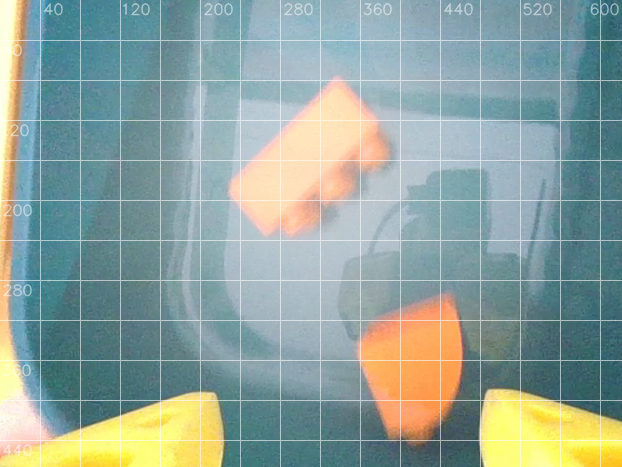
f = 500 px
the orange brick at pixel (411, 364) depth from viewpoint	15.0 cm
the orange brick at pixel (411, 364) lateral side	right
